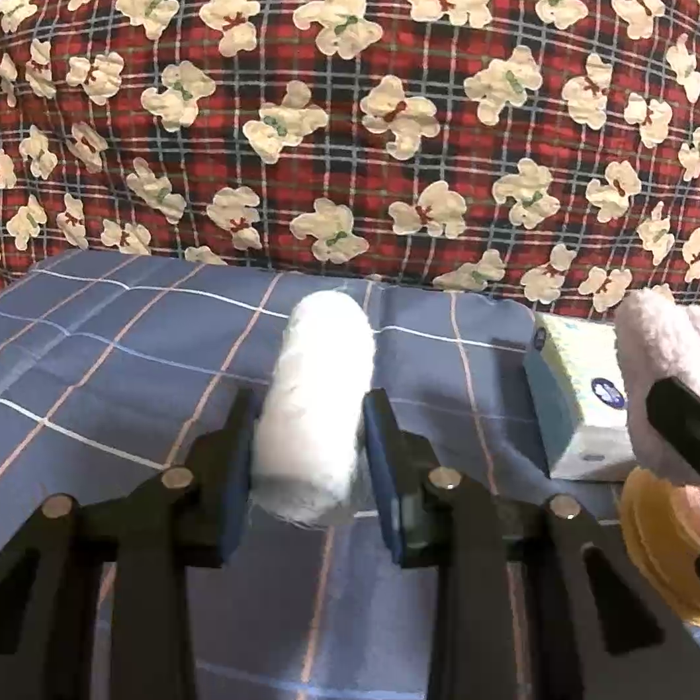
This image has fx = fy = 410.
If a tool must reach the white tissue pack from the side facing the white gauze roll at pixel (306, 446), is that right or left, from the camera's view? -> Left.
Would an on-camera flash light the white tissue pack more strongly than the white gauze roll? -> No.
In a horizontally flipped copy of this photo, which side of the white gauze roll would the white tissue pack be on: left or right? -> Left.
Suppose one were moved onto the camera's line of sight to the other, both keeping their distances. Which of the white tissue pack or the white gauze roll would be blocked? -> The white tissue pack.
